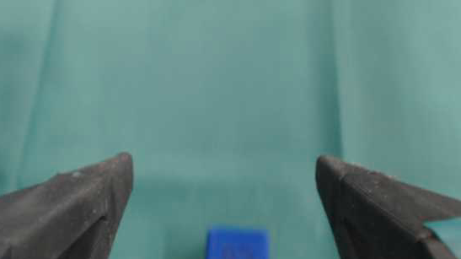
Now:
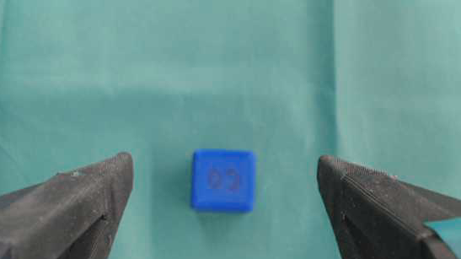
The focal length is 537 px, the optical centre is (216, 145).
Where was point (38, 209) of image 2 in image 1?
on the gripper
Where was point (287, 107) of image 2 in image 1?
[297, 193]
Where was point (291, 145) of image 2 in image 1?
[302, 229]
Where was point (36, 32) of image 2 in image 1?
[60, 122]
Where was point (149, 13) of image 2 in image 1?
[166, 107]
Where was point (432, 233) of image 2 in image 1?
on the gripper
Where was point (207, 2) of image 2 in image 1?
[220, 97]
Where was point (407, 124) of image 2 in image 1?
hidden
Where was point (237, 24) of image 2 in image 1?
[248, 117]
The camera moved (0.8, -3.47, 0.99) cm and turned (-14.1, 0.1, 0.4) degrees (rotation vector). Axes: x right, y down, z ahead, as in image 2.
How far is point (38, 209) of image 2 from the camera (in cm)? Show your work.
In image 1: it moves with the camera, so can't triangulate
Estimated depth ≈ 10.7 cm
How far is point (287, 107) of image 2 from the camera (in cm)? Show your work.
In image 1: (297, 193)
Lens distortion: small
Corrected for the turn = (297, 193) rotated by (14.1, -0.1, -0.4) degrees = (297, 59)
Shift in y = 59 − 107 = -48 px
Pixels from centre = 59 − 145 = -86 px
Depth = (focal length × move down − pixels from centre × move ahead) / shift = (537 × (-3.47) − (-86) × 0.99) / (-48) = (-1863.39 − (-85.14)) / (-48) = -1778.25 / (-48) = 37.0 cm
